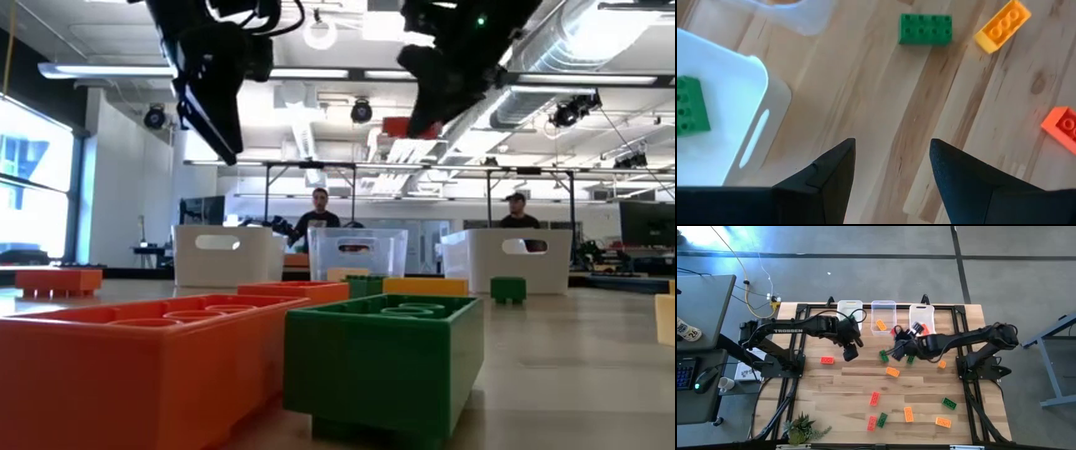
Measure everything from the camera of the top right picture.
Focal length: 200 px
How far is the green block at column 690, row 108 in front of your fingers, counting only the gripper's forward direction? 11.4cm
How much left-right adjustment before the fingers are lined up with the green block at column 690, row 108? Left by 21.9cm
